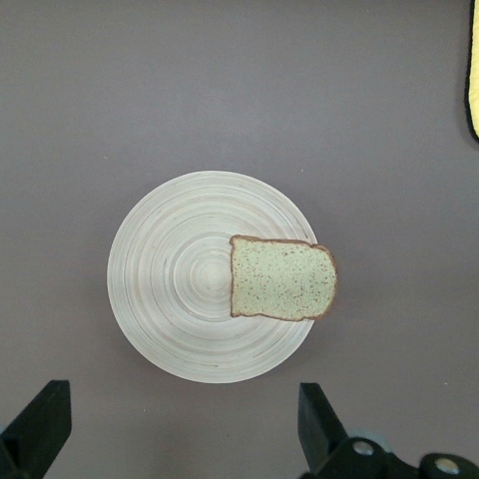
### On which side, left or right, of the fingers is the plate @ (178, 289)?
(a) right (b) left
(b)

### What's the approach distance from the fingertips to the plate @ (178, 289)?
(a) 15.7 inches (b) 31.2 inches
(a)

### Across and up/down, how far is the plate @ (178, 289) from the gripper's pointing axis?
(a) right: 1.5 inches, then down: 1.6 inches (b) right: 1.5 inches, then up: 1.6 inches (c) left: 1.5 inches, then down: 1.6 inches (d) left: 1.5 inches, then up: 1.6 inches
(c)

